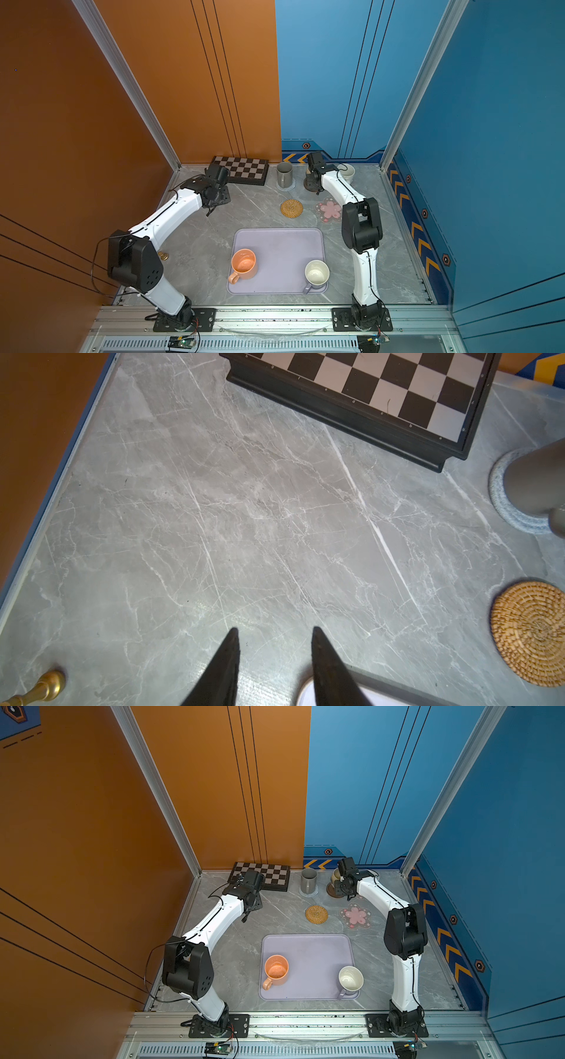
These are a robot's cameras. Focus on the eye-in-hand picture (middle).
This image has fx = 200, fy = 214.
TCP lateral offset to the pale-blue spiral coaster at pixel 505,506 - 28.4 cm to the right
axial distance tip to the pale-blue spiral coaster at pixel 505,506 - 16.7 cm
